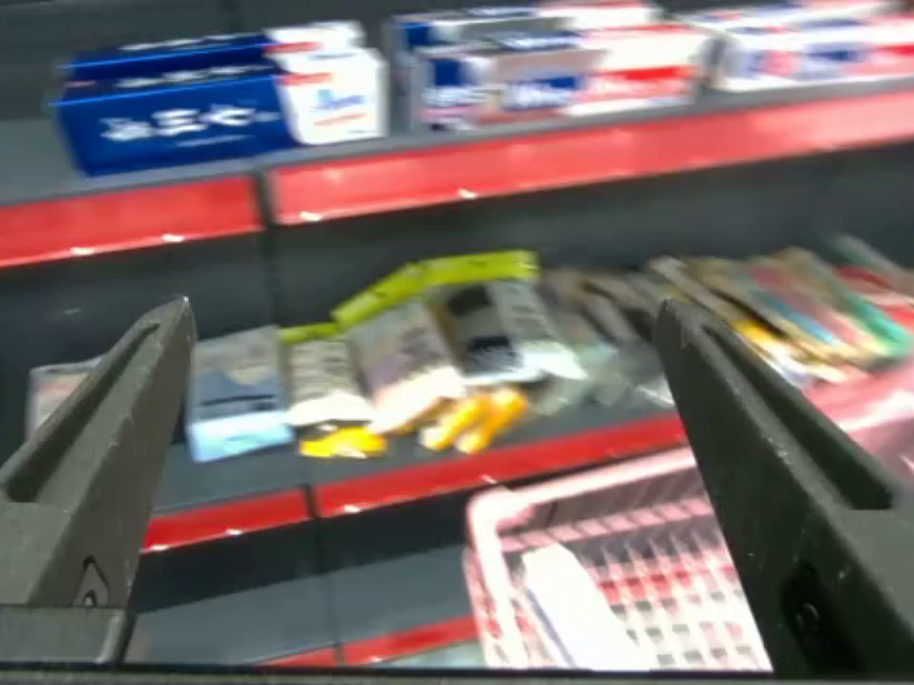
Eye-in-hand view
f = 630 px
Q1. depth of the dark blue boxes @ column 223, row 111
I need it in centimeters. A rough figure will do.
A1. I'd say 44 centimeters.

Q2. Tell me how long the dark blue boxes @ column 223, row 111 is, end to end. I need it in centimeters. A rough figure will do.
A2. It measures roughly 23 centimeters.

